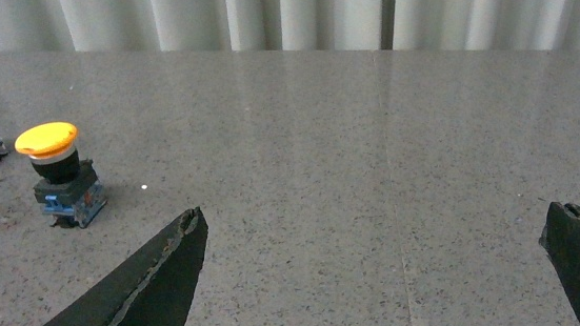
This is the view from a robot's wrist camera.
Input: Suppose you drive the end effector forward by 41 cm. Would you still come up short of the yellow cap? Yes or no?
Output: no
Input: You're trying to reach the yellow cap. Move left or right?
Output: left
